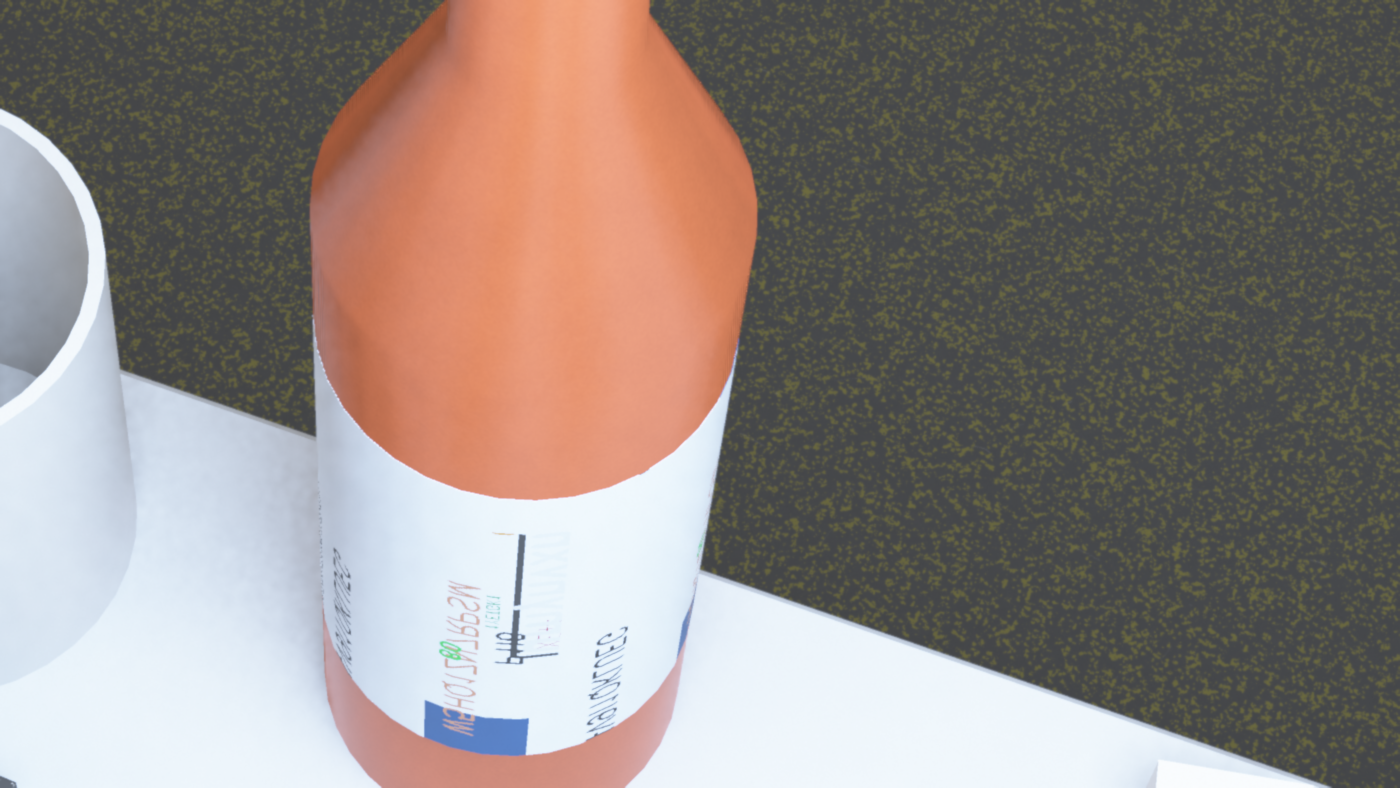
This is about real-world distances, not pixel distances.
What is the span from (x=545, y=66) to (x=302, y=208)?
1.188 m

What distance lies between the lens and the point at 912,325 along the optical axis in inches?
67.73

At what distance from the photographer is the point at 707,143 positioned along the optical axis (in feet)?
1.946

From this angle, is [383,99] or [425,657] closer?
[383,99]

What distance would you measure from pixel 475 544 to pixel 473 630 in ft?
0.116

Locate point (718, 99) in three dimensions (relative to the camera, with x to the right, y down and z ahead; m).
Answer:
(0.009, -0.145, 1.775)

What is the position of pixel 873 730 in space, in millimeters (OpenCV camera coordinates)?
(37, 72, 774)

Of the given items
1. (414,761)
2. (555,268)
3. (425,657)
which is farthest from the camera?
(414,761)

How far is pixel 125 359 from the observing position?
167.8 cm

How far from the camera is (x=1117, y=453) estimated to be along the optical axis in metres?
1.695

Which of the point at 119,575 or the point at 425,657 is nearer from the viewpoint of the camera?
the point at 425,657

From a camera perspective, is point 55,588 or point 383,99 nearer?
point 383,99

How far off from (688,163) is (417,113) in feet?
0.148

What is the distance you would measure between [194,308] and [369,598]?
102.8 cm

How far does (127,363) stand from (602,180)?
1134mm

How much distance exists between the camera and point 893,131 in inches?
69.84

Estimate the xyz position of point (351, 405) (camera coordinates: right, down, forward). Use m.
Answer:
(-0.061, 0.002, 0.627)

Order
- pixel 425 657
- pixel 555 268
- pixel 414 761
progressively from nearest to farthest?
pixel 555 268
pixel 425 657
pixel 414 761

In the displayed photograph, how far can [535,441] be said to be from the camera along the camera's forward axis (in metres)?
0.607

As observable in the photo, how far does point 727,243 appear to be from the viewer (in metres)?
0.602

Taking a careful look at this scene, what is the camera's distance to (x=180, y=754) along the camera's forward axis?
2.491ft

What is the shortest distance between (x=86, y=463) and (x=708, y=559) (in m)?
0.943

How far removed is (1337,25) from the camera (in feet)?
5.992
